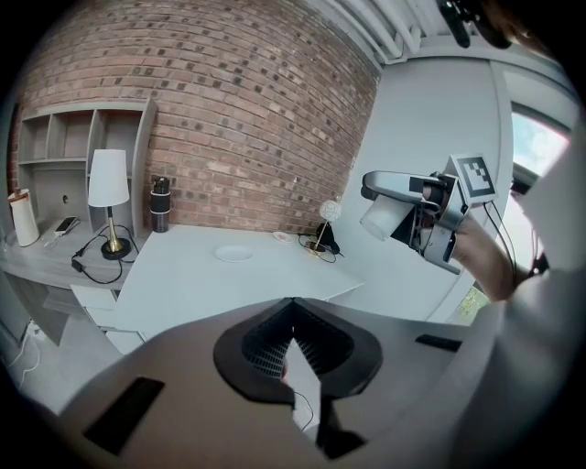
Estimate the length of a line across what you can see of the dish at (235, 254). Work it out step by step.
Actual size ≈ 16.7 cm
Edges: (215, 253), (252, 253)
Size in the image = 252 − 215 = 37 px
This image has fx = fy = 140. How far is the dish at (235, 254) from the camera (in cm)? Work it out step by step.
Depth = focal length × actual size ÷ size in the image = 140 × 16.7 ÷ 37 = 63.2 cm
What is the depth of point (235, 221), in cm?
82.1
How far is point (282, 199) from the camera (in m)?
0.92
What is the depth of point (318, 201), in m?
1.08
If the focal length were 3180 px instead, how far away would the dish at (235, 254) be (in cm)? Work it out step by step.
Depth = focal length × actual size ÷ size in the image = 3180 × 16.7 ÷ 37 = 1435.3 cm
